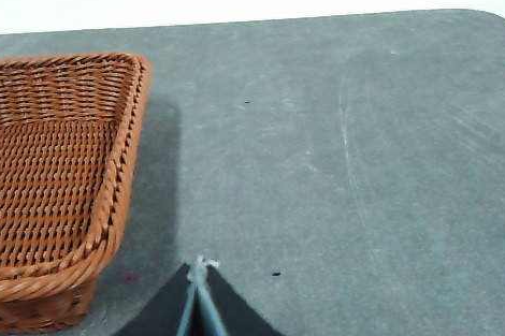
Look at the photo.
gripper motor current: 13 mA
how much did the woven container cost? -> i can't tell its price from a photo.
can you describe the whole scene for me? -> a brown woven basket sits on a grey, scuffed surface at the left, partly cut off by the edge of the photo, and the part of it you can see inside looks empty. the tip of a dark gripper pokes in at the bottom. the rest of the surface is mostly bare, with a few light scratches and small dark specks.
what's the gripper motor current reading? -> it's reading 13 mA.
The basket at pixel (1, 193) is on the left or the right of the end effector? -> left
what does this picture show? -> it shows a brown woven basket on a grey surface, with the tip of a gripper at the bottom edge.
